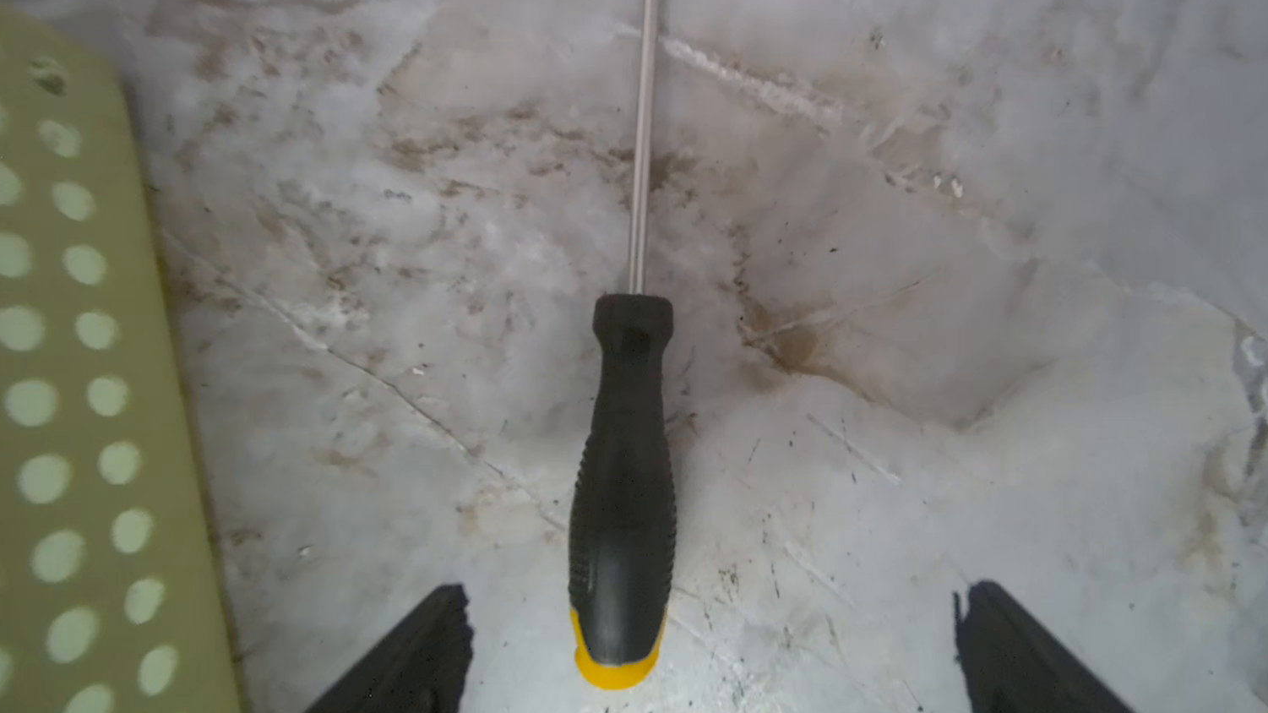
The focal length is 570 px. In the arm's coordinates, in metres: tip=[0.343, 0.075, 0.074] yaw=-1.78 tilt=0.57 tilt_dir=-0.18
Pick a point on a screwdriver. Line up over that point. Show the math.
Screwdriver: pixel (620, 539)
Going straight down, the gripper lands at: (715, 510)
Error right in the image ≈ -0.021 m
Error up in the image ≈ 0.001 m
Image right, in the arm's axes = (cos(yaw), sin(yaw)) = (cos(-1.78), sin(-1.78)) = (-0.208, -0.978)
Image up, in the arm's axes = (-sin(yaw), cos(yaw)) = (0.978, -0.208)
Move = error right * image right + error up * image up = -0.021 * (-0.208, -0.978) + 0.001 * (0.978, -0.208) = (0.005, 0.020) m
New position = tip + move = (0.343, 0.075) + (0.005, 0.020) = (0.348, 0.095) m
Length of the move = sqrt(0.005^2 + 0.020^2) = 0.021 m
Lined up already (within 0.02 m)? 0.021 >= 0.02, so no
